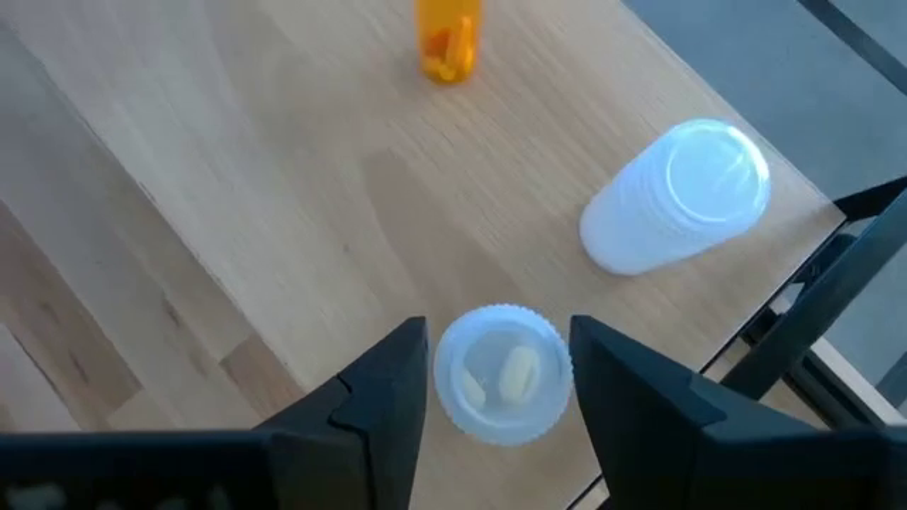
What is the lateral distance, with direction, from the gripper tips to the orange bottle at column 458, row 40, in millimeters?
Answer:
12 mm to the left
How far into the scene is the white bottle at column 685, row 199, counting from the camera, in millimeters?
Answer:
115 mm
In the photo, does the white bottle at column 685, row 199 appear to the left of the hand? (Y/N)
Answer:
N
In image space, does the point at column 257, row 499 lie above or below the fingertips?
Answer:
Below
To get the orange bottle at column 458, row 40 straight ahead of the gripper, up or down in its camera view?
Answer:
Up
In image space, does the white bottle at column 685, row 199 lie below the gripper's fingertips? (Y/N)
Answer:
N
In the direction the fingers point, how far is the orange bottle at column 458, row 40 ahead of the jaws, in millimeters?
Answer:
85 mm
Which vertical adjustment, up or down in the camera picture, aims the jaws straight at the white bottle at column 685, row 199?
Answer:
Up
